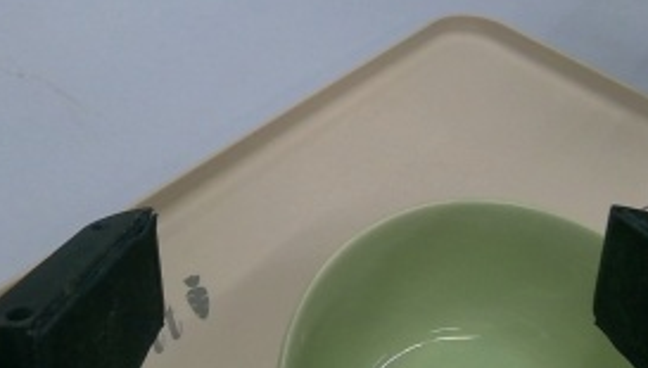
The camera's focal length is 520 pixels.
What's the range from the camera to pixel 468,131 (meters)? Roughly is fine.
That's 0.27 m.
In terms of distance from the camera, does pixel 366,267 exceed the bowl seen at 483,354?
No
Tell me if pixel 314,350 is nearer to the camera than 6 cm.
No
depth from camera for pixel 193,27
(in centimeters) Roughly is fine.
It's roughly 32 cm from the lens.
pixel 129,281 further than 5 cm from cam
Yes
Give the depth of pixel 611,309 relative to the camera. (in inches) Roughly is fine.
The camera is 4 in from pixel 611,309.
